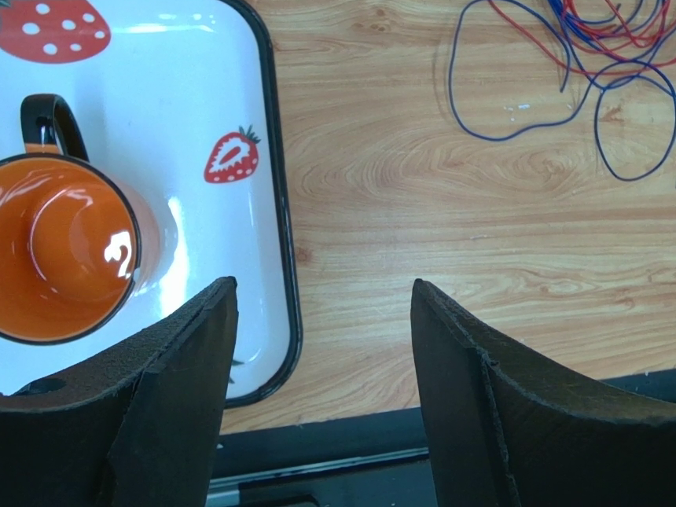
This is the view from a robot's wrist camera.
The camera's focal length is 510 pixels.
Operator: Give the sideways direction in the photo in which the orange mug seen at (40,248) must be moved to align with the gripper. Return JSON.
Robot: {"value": "right"}
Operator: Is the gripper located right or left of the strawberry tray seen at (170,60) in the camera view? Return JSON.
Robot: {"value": "right"}
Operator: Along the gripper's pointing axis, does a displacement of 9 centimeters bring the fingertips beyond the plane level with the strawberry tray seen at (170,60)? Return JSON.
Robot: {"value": false}
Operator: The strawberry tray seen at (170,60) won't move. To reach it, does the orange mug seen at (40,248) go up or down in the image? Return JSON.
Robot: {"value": "up"}
